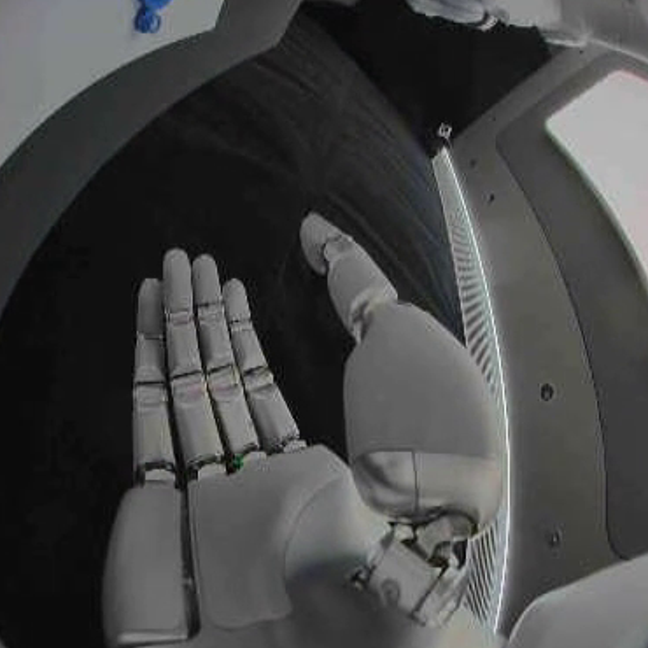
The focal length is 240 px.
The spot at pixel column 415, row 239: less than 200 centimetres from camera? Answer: yes
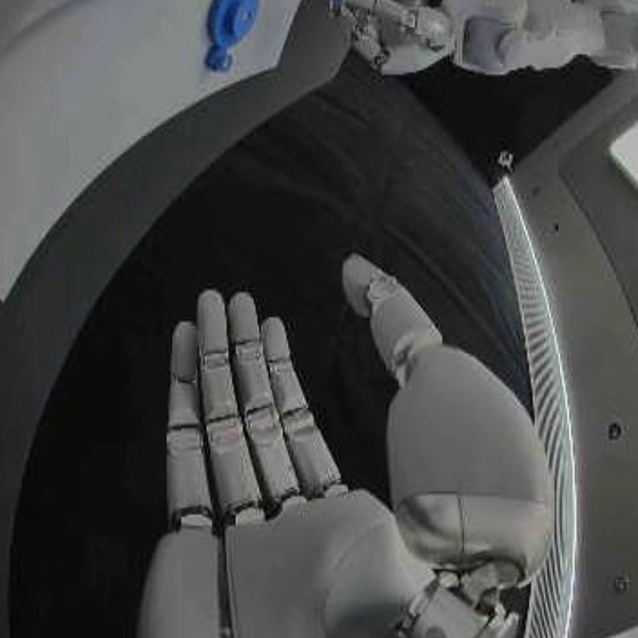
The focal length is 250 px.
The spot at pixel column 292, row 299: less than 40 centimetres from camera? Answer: no
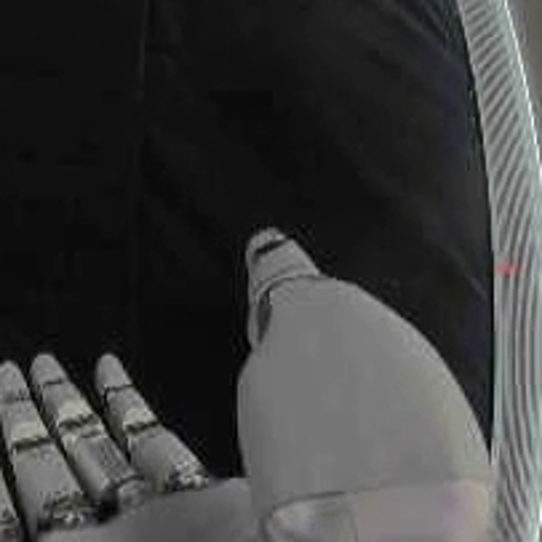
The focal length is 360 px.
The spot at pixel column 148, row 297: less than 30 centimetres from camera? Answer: no
